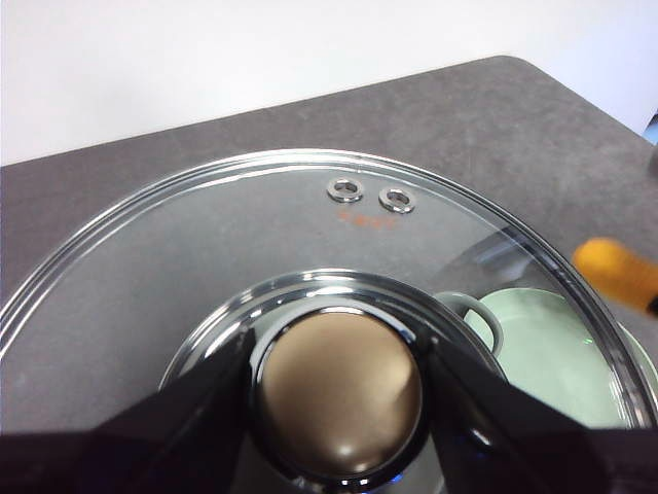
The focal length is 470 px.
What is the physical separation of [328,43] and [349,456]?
753 mm

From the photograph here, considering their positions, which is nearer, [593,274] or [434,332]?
[434,332]

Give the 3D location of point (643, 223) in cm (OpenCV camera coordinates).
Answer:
(43.2, -3.4, 66.2)

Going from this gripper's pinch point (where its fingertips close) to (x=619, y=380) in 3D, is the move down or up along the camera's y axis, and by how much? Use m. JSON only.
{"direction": "down", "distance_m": 0.022}

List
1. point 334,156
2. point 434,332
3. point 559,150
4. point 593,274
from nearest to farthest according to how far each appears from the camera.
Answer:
point 434,332, point 334,156, point 593,274, point 559,150

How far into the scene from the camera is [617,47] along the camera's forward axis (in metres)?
1.083

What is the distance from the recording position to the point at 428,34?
0.833 metres

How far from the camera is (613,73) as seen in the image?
1.148 meters

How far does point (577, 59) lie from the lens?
3.460ft

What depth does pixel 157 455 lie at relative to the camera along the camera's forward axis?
7.1 centimetres

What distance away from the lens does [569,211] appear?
0.672 metres

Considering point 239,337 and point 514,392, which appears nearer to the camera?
point 514,392

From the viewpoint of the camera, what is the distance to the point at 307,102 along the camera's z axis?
0.821m

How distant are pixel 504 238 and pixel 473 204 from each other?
2.1 cm

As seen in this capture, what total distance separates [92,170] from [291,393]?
0.659 meters

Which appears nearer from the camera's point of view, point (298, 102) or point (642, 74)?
point (298, 102)

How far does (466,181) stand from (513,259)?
0.520 meters

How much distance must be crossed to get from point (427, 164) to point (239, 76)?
31.7 centimetres

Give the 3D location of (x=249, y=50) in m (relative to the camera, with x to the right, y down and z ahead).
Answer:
(-0.129, -0.291, 0.693)

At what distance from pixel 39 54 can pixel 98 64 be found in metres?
0.065

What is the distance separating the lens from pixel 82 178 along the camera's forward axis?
0.641 m

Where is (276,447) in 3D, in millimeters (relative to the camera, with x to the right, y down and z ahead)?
(-13, 42, 98)

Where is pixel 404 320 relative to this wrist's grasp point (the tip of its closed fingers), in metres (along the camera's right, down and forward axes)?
(0.026, 0.001, 0.043)

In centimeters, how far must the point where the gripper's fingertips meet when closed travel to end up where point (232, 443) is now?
4.1

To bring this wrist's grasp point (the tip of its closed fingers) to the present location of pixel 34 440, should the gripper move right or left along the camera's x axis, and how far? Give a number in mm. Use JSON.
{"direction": "left", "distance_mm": 37}

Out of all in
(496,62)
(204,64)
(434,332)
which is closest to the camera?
(434,332)

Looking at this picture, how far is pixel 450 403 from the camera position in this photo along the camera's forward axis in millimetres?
98
